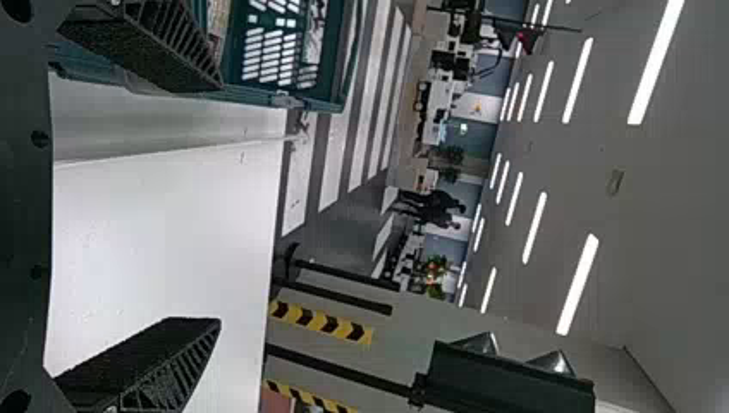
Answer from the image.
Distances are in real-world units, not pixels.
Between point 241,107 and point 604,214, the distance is 4.23 metres.
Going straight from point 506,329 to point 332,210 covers 1.95 metres.
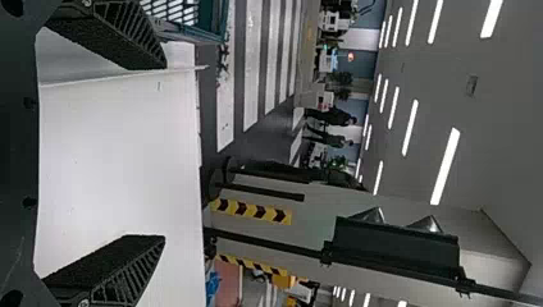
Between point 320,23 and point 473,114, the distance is 6.09 metres.
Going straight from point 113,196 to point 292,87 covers 5.96 metres.
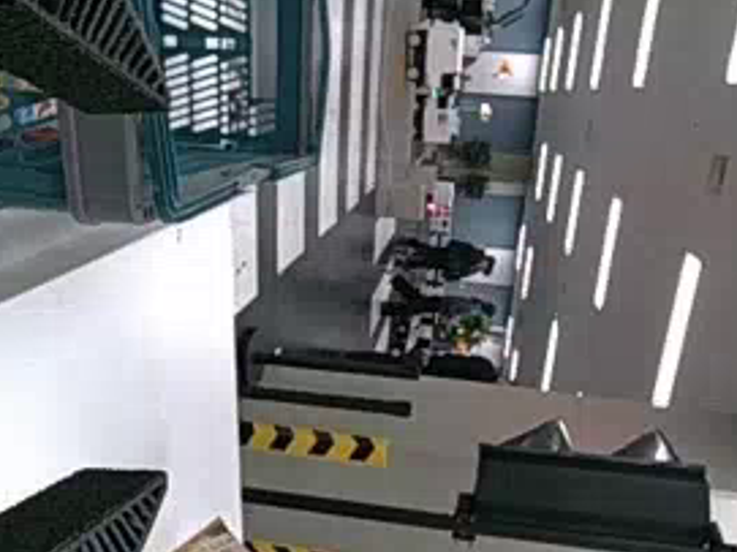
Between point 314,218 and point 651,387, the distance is 3.00 metres.
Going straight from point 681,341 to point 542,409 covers 1.74 metres.
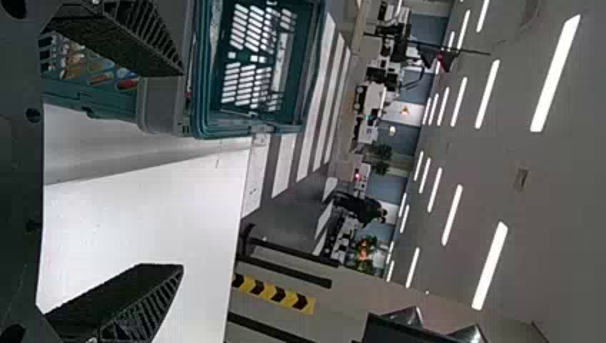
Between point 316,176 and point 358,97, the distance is 2.83 metres.
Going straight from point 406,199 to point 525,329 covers 9.50 metres.
